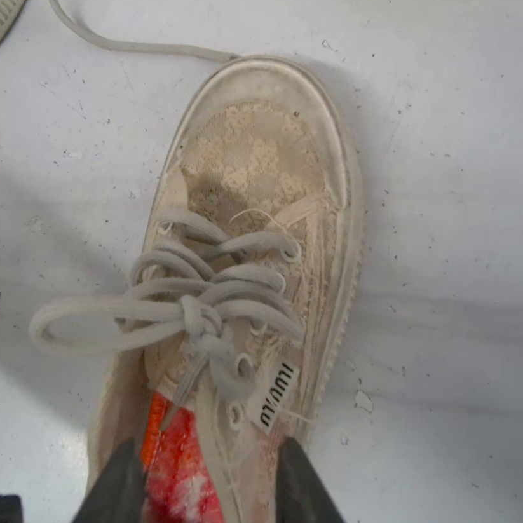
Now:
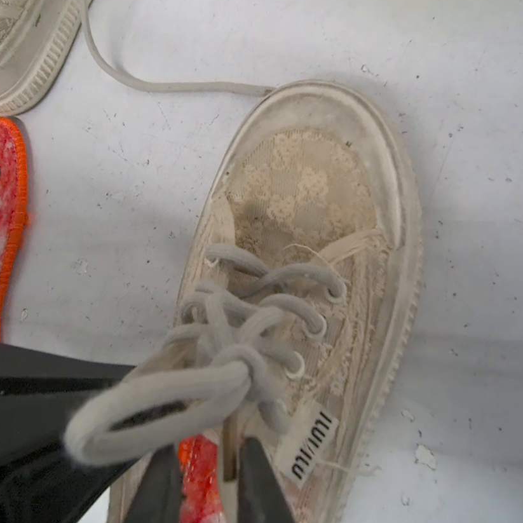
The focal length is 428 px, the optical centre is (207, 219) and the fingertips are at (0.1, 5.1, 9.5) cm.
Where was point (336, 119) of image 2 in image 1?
[283, 91]
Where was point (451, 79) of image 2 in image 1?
[402, 60]
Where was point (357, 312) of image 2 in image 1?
[312, 270]
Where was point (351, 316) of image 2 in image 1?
[307, 274]
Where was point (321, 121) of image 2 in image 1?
[270, 94]
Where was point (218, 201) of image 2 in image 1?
[173, 174]
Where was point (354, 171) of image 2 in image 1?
[303, 139]
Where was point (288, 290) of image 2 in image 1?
[246, 257]
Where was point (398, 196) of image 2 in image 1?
[343, 160]
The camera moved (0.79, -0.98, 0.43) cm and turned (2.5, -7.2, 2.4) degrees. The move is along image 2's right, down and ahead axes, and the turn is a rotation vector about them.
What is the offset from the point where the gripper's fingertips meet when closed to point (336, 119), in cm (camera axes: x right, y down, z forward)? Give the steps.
Same point in image 1: (283, 91)
Lens distortion: small, but non-square pixels can throw off triangulation
Estimated depth ≈ 18.8 cm
Right of the camera ≈ 5.7 cm
Down from the camera ≈ -4.1 cm
Offset = (right, down, depth) − fingertips = (5.7, -4.1, 18.8) − (0.1, 5.1, 9.5) = (5.6, -9.2, 9.3) cm
If I closed now, would that point be between the fingertips? no
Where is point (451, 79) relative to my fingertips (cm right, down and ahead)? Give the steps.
Same point in image 1: (402, 60)
Lens distortion: small, but non-square pixels can throw off triangulation
Estimated depth ≈ 21.7 cm
Right of the camera ≈ 12.4 cm
Down from the camera ≈ -6.7 cm
Offset = (right, down, depth) − fingertips = (12.4, -6.7, 21.7) − (0.1, 5.1, 9.5) = (12.3, -11.8, 12.2) cm
If I closed now, would that point be between the fingertips? no
